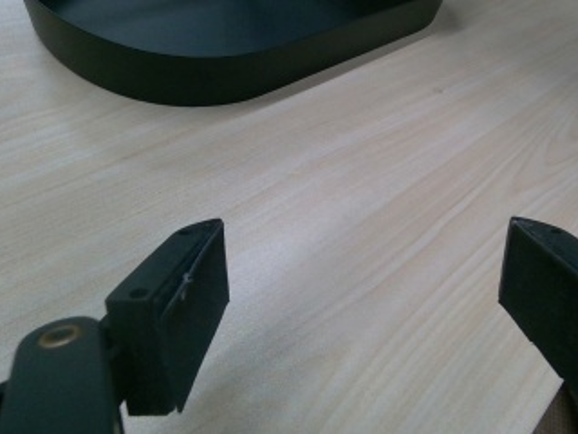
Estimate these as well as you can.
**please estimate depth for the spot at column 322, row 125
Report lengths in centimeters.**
21.1 cm

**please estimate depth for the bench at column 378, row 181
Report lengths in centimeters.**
19.7 cm

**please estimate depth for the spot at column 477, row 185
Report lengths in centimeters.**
20.8 cm

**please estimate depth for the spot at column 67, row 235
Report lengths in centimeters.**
15.6 cm

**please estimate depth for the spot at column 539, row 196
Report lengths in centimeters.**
21.2 cm

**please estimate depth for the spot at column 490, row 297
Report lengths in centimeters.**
17.2 cm

